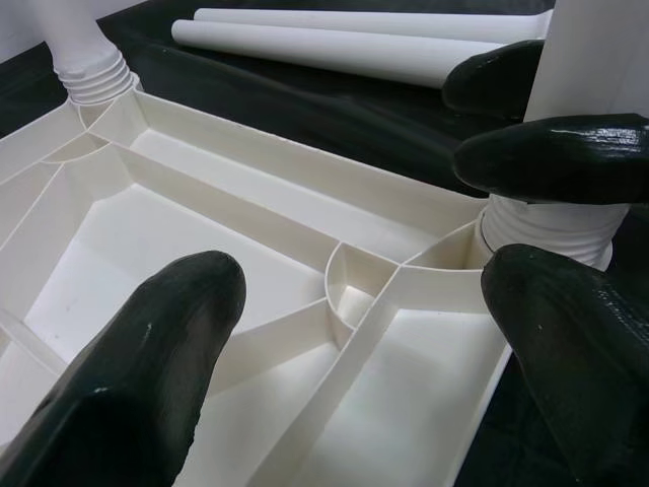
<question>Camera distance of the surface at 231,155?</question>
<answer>~0.306 m</answer>
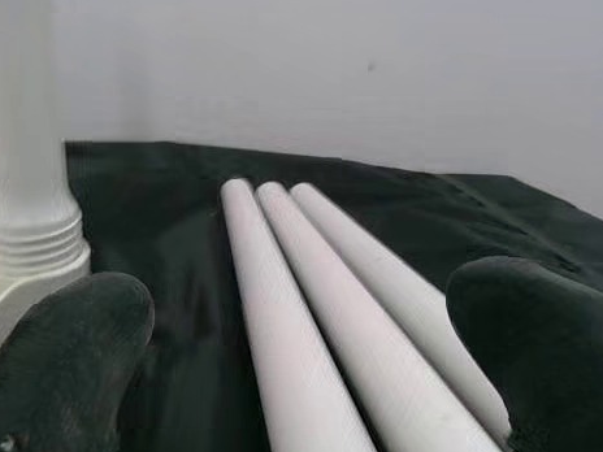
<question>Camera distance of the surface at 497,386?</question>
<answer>~0.089 m</answer>
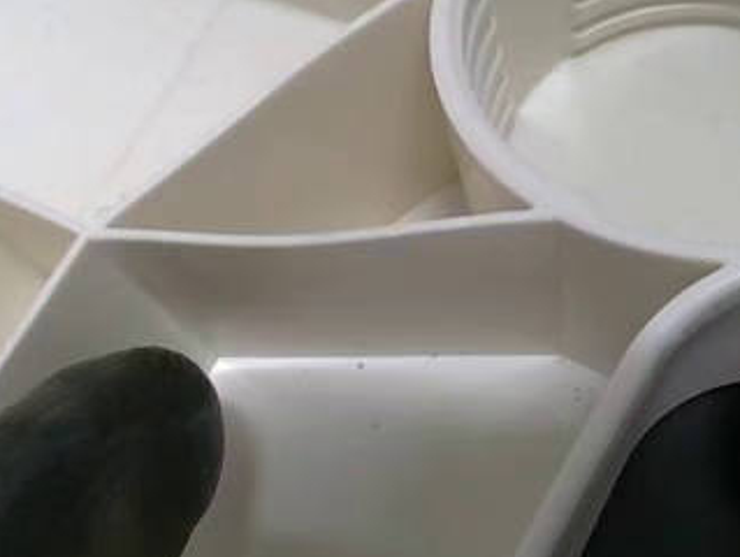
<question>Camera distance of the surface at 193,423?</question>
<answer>~0.092 m</answer>
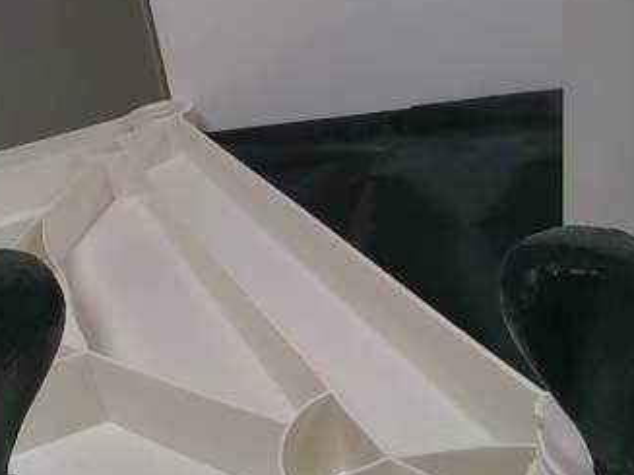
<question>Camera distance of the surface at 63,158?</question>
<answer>~0.465 m</answer>
